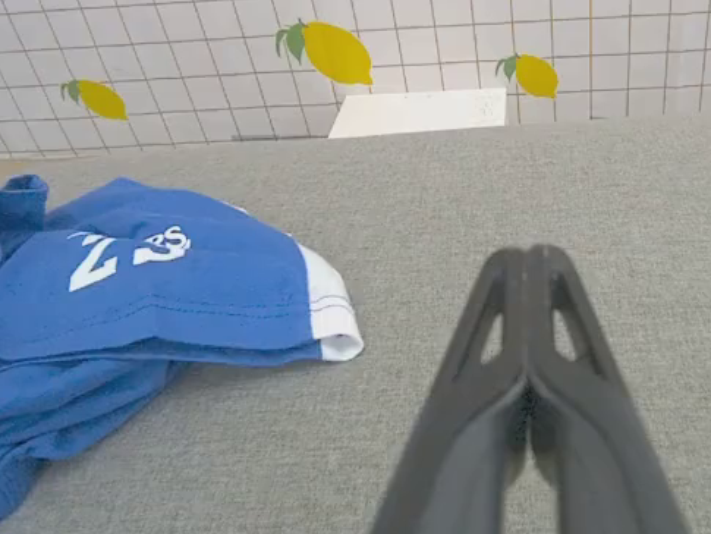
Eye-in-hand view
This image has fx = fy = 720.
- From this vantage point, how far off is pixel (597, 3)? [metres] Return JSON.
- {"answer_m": 0.813}
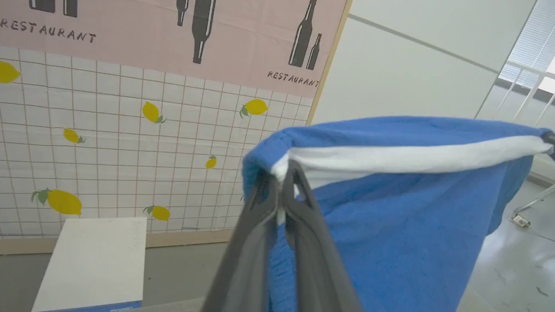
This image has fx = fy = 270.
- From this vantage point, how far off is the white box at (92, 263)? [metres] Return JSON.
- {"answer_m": 0.653}
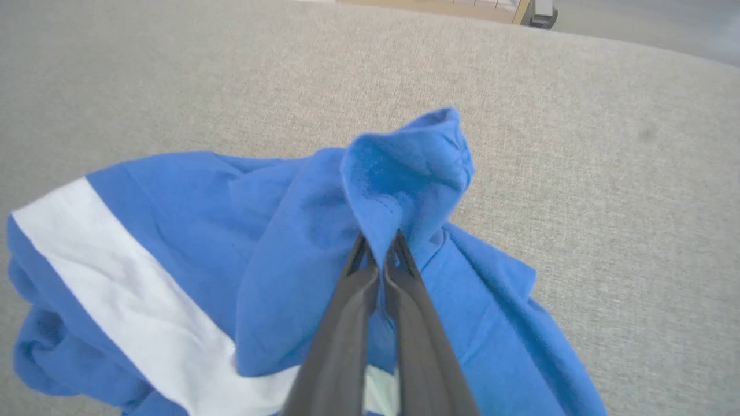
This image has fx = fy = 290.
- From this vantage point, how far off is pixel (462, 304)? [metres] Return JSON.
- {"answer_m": 0.131}
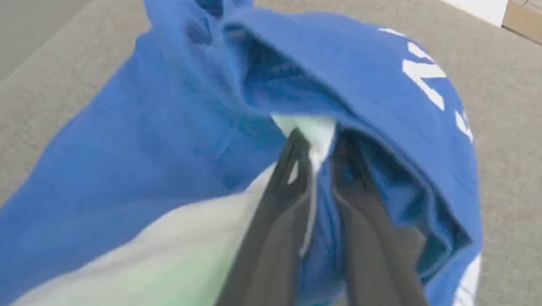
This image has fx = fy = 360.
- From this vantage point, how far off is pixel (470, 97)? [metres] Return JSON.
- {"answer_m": 0.186}
